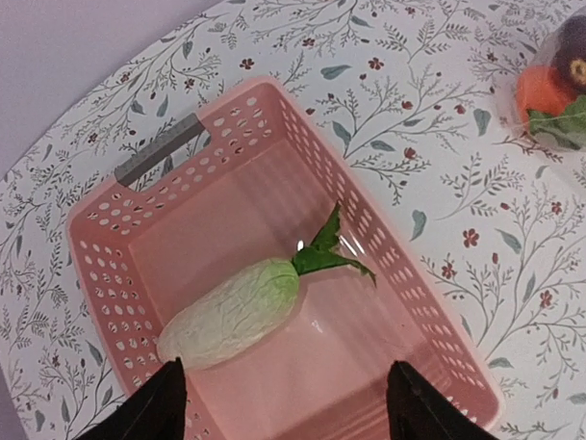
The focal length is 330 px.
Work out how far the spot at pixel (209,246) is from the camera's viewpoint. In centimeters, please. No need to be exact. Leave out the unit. 29
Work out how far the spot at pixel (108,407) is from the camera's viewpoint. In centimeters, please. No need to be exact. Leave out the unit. 26
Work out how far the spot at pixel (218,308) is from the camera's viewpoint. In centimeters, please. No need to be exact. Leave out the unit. 22
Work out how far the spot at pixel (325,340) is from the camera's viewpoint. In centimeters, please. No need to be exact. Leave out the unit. 25
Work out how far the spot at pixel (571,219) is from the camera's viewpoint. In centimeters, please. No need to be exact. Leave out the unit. 24
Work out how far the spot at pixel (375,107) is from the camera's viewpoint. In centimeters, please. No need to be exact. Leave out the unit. 30
